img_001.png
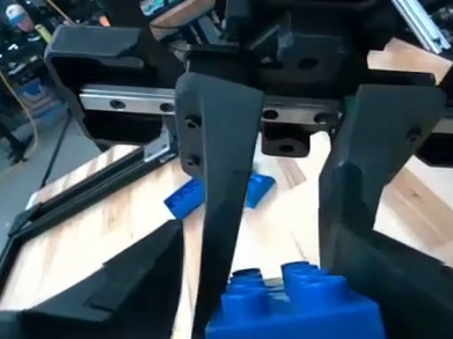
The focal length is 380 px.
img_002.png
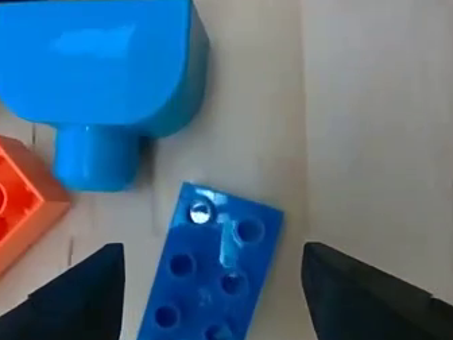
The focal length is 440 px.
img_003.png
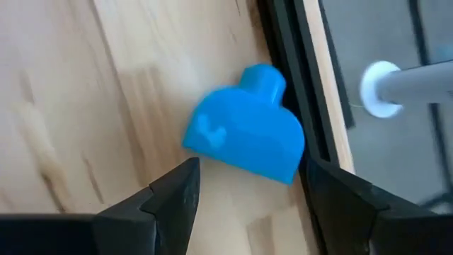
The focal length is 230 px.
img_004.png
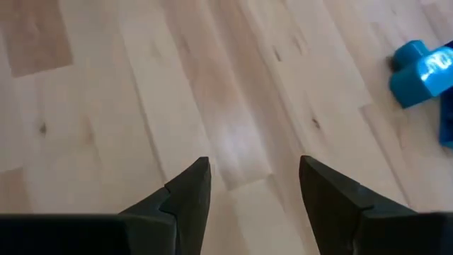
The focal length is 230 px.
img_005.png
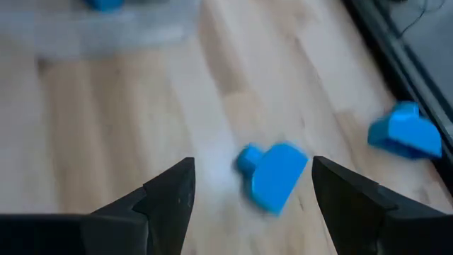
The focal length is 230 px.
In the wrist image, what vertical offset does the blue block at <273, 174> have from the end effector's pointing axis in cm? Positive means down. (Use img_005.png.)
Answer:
5.9
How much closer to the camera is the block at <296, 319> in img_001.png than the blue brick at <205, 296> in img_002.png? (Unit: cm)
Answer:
6.5
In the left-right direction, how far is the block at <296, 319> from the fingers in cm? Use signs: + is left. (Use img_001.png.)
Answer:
-0.3
